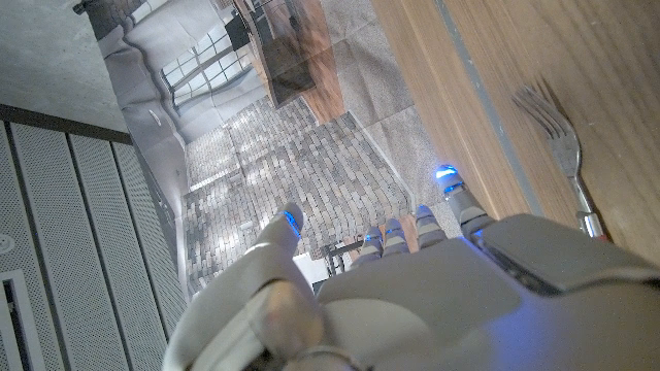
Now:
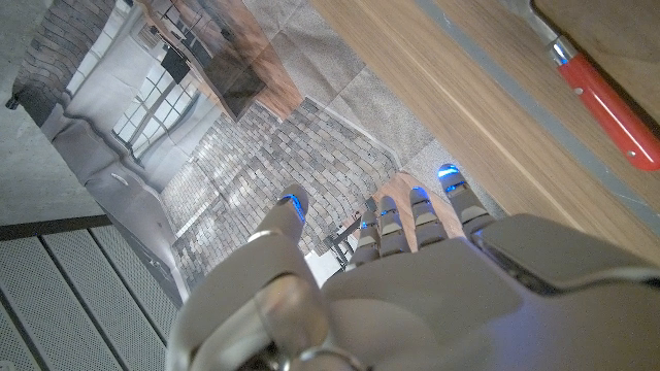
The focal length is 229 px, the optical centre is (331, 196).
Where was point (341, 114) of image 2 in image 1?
[376, 141]
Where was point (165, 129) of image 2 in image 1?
[210, 88]
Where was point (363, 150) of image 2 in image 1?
[384, 182]
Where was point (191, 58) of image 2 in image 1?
[254, 31]
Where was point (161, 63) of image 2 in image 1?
[225, 25]
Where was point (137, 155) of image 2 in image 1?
[177, 102]
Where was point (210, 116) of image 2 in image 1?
[255, 94]
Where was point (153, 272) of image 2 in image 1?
[158, 212]
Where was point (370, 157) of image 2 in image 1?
[389, 190]
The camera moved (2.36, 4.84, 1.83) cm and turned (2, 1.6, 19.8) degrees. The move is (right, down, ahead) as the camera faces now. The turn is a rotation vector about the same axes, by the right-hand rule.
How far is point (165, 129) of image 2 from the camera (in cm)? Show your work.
Same point in image 1: (210, 88)
Lens distortion: small, but non-square pixels can throw off triangulation
Depth ≈ 65.8 cm
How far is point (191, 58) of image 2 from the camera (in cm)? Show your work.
Same point in image 1: (254, 31)
Lens distortion: small, but non-square pixels can throw off triangulation
Depth ≈ 63.0 cm
